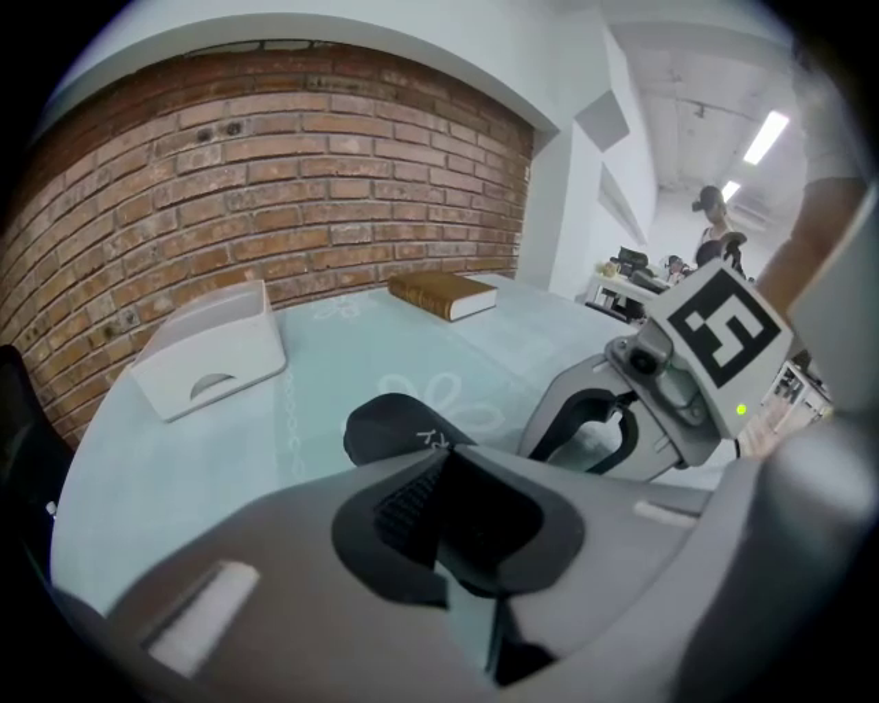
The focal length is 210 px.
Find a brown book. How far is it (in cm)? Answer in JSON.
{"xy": [444, 294], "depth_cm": 39.2}
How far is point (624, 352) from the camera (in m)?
0.110
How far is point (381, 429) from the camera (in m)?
0.129
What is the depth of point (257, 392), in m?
0.205
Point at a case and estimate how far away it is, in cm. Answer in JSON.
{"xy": [390, 423], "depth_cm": 12.8}
